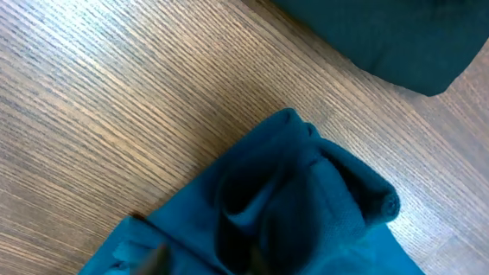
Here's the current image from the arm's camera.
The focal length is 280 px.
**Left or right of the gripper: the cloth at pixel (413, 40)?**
right

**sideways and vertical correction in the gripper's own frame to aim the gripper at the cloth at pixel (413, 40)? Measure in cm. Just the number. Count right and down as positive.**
(9.6, -6.4)

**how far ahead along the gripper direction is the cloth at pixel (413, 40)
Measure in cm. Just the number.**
7.3

